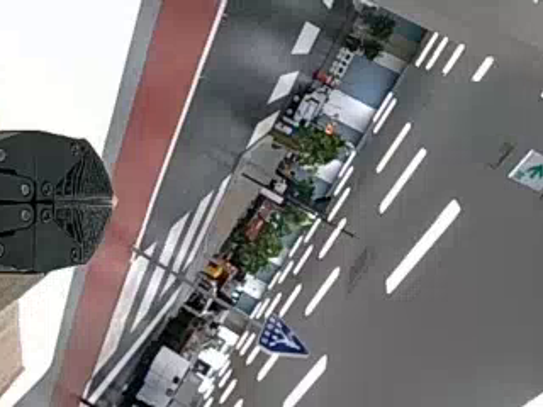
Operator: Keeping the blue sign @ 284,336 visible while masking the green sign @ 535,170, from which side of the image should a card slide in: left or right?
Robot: Right.
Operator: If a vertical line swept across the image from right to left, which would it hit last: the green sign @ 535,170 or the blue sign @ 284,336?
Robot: The blue sign.
